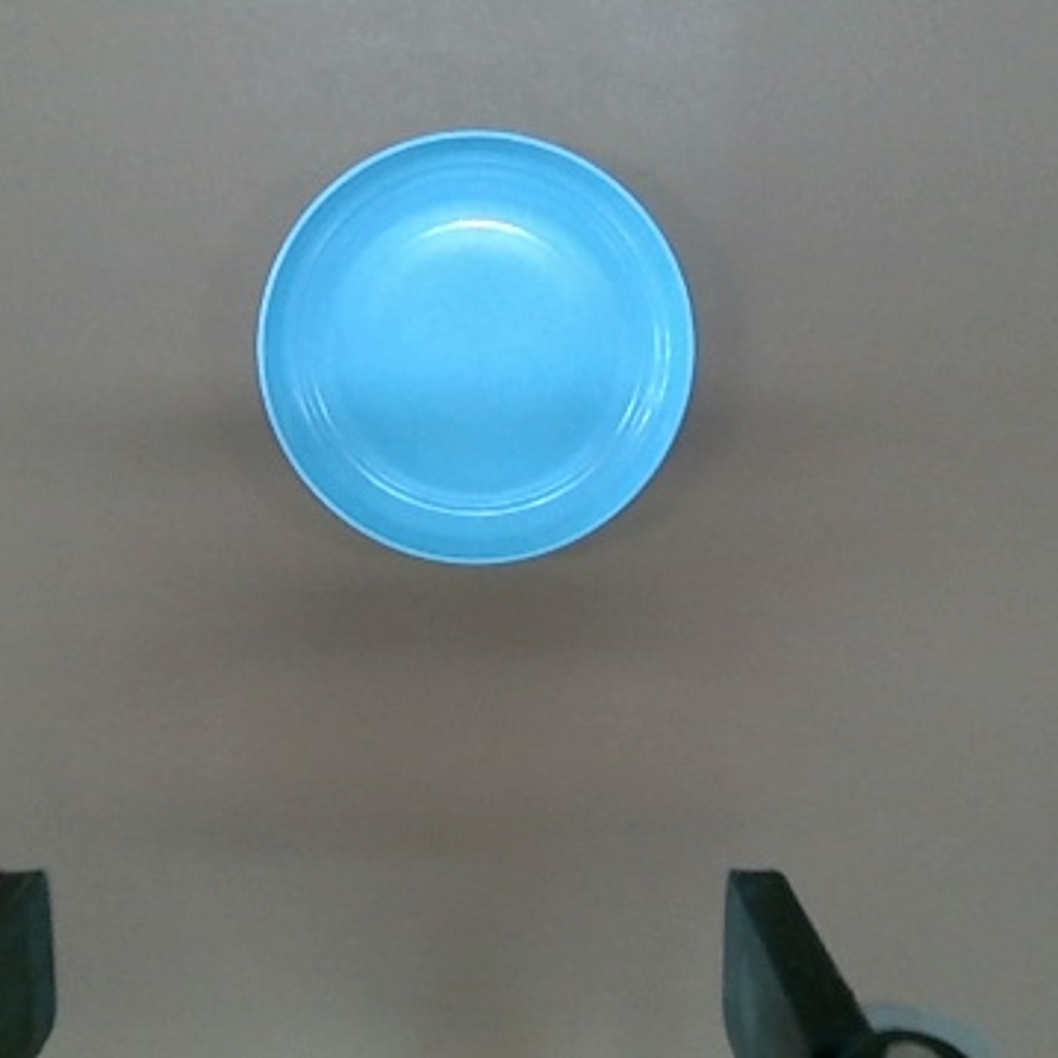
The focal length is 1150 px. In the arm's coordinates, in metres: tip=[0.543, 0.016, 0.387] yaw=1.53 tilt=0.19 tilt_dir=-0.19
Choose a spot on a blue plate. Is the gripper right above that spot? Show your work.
Blue plate: pixel (481, 349)
Going straight down, the gripper lands at: (463, 372)
Gap right in the picture ≈ 0.010 m
Gap up in the picture ≈ 0.010 m
Picture right, in the arm's axes = (cos(yaw), sin(yaw)) = (cos(1.53), sin(1.53)) = (0.041, 0.999)
Picture up, in the arm's axes = (-sin(yaw), cos(yaw)) = (-0.999, 0.041)
Move = gap right × picture right + gap up × picture up = 0.010 × (0.041, 0.999) + 0.010 × (-0.999, 0.041) = (-0.010, 0.010) m
Target = tip + move = (0.543, 0.016) + (-0.010, 0.010) = (0.533, 0.026) m
Distance to move = √((-0.010)² + 0.010²) = 0.014 m
Lined up (within 0.02 m)? 0.014 < 0.02, so yes
